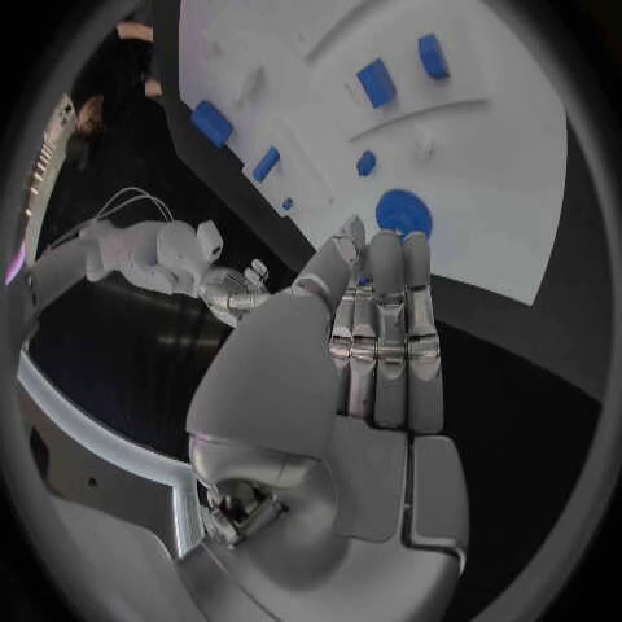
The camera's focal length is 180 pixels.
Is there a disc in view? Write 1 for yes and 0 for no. 1
